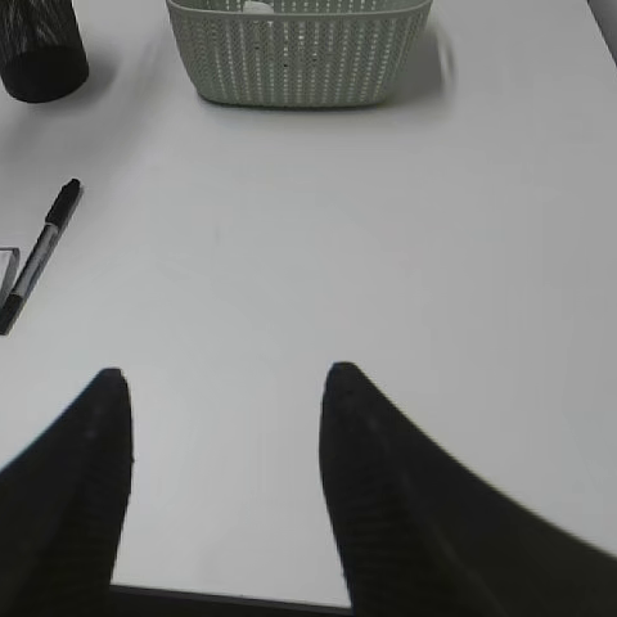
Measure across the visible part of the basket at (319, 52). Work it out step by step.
True size ≈ 17.3 cm
Edges: (180, 53), (408, 53)
Size in pixels = 408 - 180 = 228 px
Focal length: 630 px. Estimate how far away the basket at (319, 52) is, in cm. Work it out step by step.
Distance from the camera = focal length × true size / size in pixels = 630 × 17.3 / 228 = 47.8 cm
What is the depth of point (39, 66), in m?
0.520
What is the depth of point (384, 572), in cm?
8.3
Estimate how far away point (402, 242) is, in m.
0.424
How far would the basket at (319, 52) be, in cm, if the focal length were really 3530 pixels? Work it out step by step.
Distance from the camera = focal length × true size / size in pixels = 3530 × 17.3 / 228 = 267.8 cm
